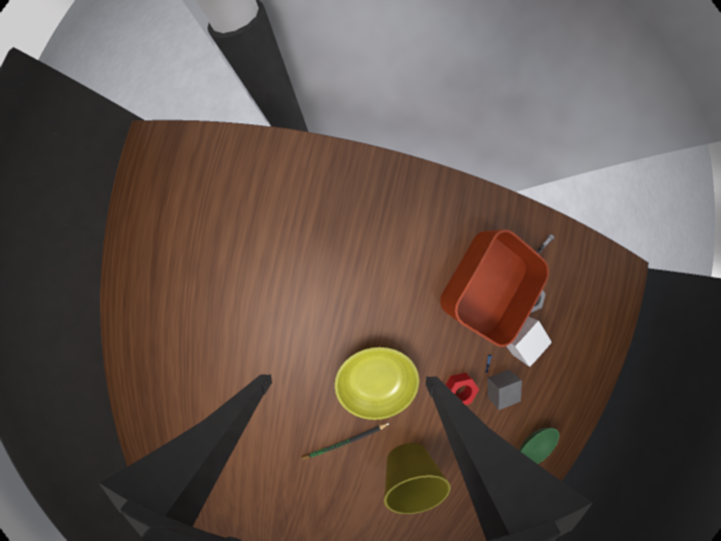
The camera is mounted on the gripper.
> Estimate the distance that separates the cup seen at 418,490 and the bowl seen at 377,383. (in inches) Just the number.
7.3
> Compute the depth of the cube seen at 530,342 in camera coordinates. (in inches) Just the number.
11.1
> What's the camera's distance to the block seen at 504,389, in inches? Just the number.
11.6
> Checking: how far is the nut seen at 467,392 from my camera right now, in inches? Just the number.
12.6
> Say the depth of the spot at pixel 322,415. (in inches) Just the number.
12.7
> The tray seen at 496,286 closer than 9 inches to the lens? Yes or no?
no
